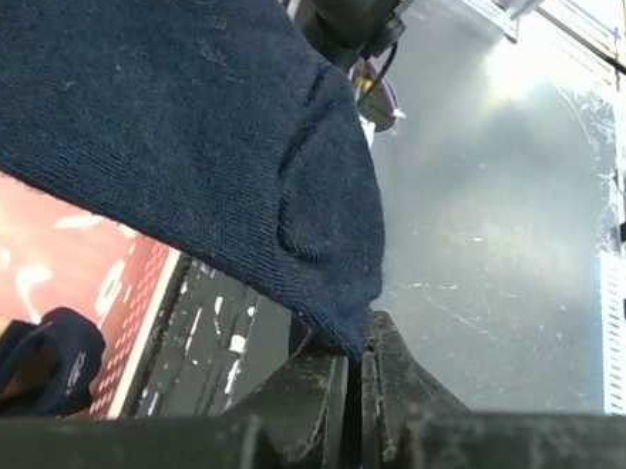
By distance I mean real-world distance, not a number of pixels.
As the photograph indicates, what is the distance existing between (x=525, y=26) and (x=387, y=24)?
442 millimetres

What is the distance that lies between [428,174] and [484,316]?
0.161 metres

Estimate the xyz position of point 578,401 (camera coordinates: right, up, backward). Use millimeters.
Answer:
(280, -176, -624)

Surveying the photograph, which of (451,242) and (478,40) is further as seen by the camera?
(478,40)

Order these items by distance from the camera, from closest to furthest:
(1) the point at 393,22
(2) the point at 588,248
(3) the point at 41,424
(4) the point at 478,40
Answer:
1. (3) the point at 41,424
2. (1) the point at 393,22
3. (2) the point at 588,248
4. (4) the point at 478,40

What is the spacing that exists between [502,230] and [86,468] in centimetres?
67.8

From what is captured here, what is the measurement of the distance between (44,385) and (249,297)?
0.177 metres

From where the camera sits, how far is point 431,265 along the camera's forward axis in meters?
0.603

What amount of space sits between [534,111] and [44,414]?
67.8 centimetres

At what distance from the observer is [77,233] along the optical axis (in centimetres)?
45.5

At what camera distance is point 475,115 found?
0.732 m

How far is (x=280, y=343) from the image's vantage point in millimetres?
495

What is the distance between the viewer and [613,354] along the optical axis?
2.235 feet

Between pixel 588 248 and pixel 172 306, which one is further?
pixel 588 248

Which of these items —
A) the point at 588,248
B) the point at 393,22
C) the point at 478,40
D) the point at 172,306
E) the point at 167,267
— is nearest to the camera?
the point at 167,267

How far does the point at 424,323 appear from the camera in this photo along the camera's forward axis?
22.48 inches

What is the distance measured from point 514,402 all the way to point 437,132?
0.302m

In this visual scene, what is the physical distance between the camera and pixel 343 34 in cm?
53.9

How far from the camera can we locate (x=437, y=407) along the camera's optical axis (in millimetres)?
82

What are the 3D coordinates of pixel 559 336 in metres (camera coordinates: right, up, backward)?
(0.270, -0.111, -0.650)

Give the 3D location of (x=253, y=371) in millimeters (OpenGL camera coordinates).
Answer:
(-44, -105, -476)

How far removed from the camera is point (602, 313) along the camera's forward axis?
69.9 centimetres

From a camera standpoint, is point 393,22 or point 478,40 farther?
point 478,40
